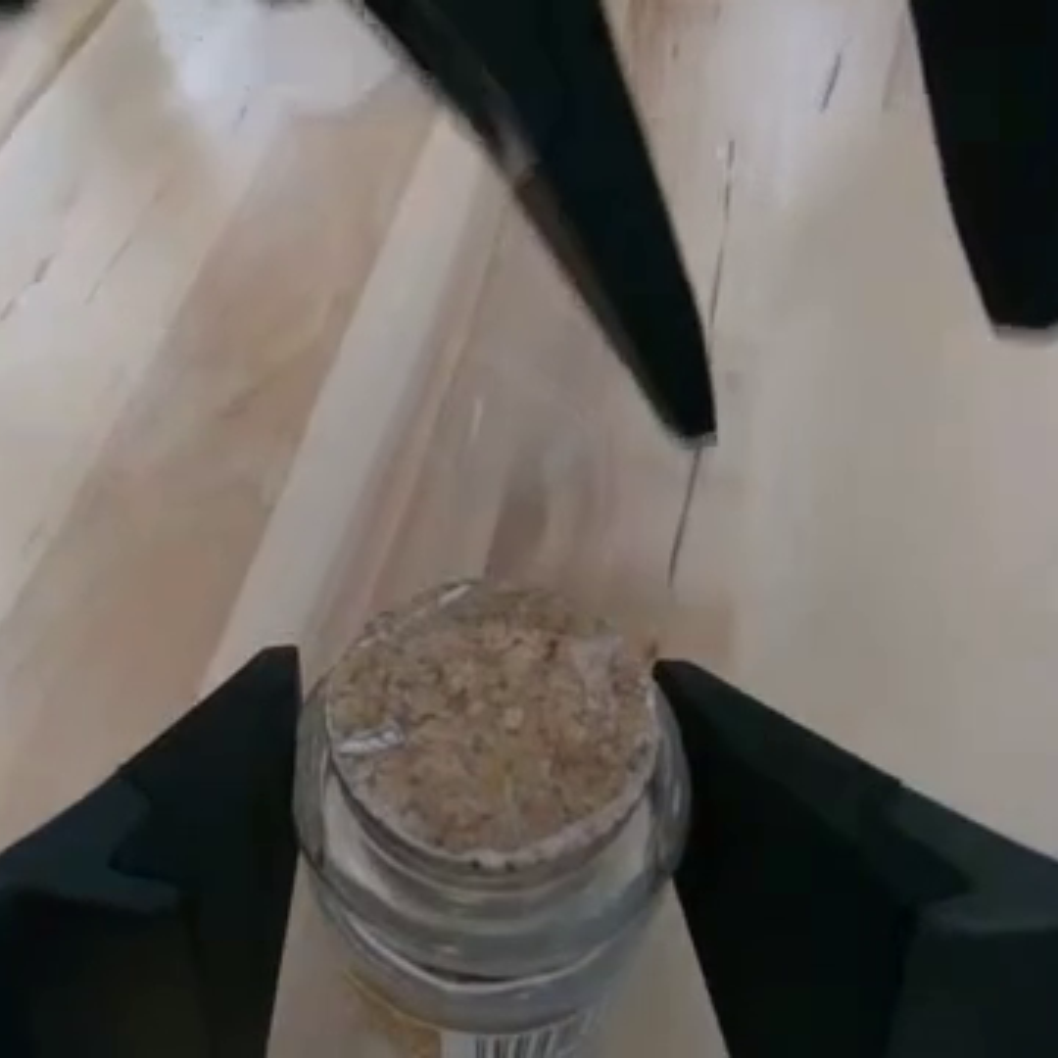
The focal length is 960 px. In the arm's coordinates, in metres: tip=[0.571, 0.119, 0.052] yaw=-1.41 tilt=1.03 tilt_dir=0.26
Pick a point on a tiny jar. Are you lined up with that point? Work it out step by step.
Tiny jar: at (489, 771)
Going straight down, the gripper lands at: (485, 699)
Error right in the image ≈ 0.001 m
Error up in the image ≈ -0.017 m
Image right, in the arm's axes = (cos(yaw), sin(yaw)) = (cos(-1.41), sin(-1.41)) = (0.160, -0.987)
Image up, in the arm's axes = (-sin(yaw), cos(yaw)) = (0.987, 0.160)
Move = error right · image right + error up · image up = 0.001 · (0.160, -0.987) + (-0.017) · (0.987, 0.160) = (-0.017, -0.004) m
Target = tip + move = (0.571, 0.119) + (-0.017, -0.004) = (0.554, 0.115) m
Distance to move = √((-0.017)² + (-0.004)²) = 0.017 m
Lined up (within 0.02 m)? 0.017 < 0.02, so yes
